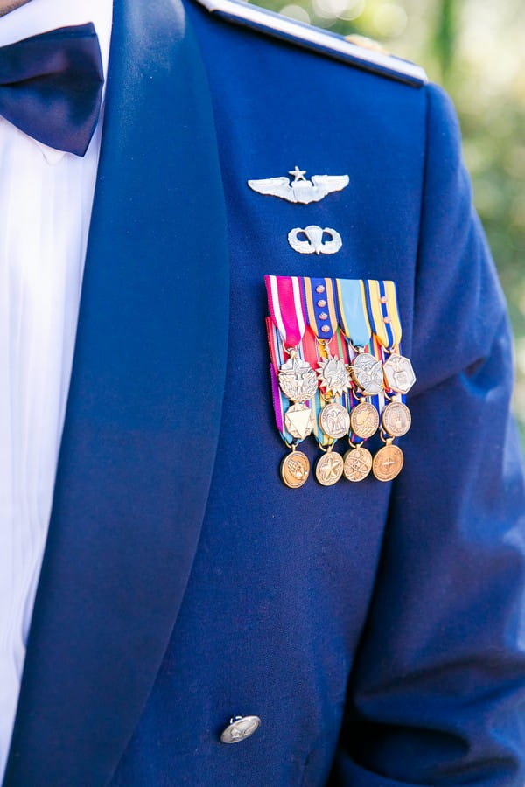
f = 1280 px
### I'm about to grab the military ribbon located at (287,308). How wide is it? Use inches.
~0.7 inches.

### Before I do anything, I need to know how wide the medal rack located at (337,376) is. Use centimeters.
~7.2 centimeters.

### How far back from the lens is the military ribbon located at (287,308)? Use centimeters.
~64.2 centimeters.

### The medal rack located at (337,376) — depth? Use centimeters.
~65.7 centimeters.

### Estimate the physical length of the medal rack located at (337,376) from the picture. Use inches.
~4.1 inches.

